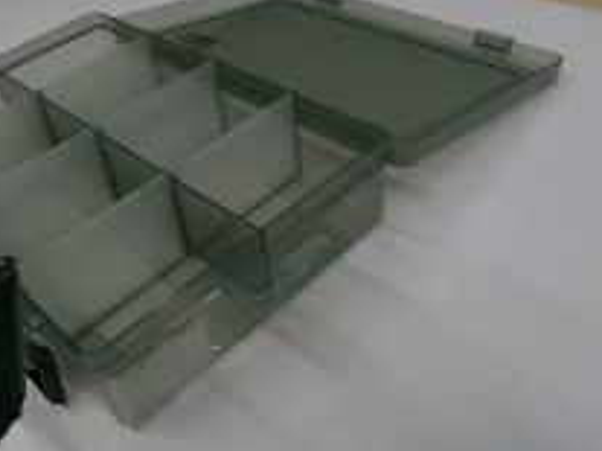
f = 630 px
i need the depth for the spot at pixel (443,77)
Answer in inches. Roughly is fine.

approximately 13 in

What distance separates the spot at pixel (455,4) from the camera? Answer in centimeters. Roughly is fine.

approximately 39 cm

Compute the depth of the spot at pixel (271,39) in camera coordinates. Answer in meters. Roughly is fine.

approximately 0.36 m

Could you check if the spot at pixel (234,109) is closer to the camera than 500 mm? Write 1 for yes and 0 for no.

1

